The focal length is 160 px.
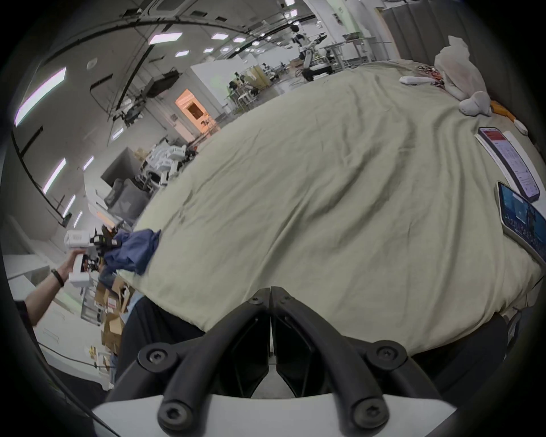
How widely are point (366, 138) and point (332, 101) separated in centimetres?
26.3

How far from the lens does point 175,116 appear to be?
18.424 ft

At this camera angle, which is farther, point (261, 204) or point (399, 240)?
point (261, 204)

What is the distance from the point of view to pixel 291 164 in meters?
0.28

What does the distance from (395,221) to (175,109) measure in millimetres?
8714

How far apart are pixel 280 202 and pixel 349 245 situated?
0.12 m

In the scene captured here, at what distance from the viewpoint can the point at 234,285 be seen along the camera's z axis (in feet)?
0.64

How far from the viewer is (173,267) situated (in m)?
0.30

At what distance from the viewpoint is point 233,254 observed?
22.7 centimetres

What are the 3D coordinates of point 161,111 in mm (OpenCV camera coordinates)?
(-4984, -4763, 4985)

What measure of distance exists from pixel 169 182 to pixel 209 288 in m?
1.08

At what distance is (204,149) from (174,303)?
90.8cm

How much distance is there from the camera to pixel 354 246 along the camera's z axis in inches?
5.80

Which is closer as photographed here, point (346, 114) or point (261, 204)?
point (261, 204)

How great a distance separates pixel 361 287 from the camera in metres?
0.12

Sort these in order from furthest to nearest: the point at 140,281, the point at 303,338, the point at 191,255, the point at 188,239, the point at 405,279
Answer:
1. the point at 140,281
2. the point at 188,239
3. the point at 191,255
4. the point at 405,279
5. the point at 303,338

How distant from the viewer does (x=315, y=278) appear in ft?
0.49

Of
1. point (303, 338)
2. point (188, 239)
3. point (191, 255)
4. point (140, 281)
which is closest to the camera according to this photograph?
point (303, 338)

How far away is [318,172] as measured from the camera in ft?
0.76

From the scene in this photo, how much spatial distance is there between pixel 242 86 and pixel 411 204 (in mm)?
6857

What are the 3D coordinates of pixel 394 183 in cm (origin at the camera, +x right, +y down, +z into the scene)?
(14.4, -4.2, 15.5)

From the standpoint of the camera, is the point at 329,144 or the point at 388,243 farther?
the point at 329,144

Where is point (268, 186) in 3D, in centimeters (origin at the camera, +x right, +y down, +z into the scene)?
(-0.8, -5.6, 27.6)
